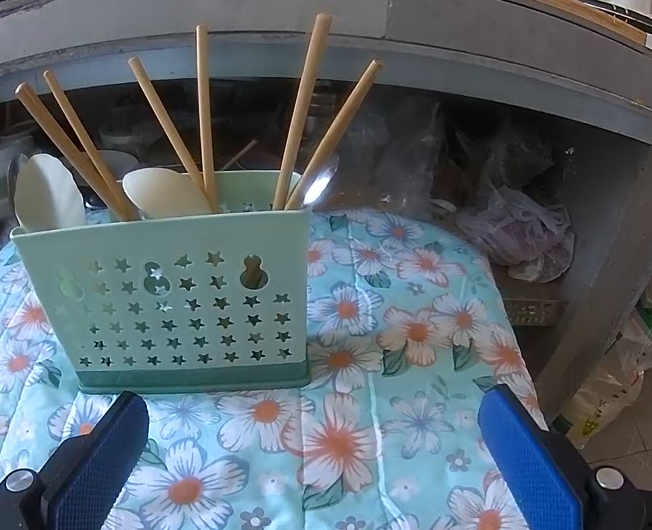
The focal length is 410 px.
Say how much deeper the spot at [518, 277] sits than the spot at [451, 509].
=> 405 millimeters
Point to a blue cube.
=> no blue cube in view
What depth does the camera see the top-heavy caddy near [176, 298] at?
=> 238 millimeters
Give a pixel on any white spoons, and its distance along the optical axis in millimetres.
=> [165, 191], 214 millimeters
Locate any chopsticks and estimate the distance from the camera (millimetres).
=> [303, 111], 198 millimeters
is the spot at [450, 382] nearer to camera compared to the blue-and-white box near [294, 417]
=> no blue-and-white box in view
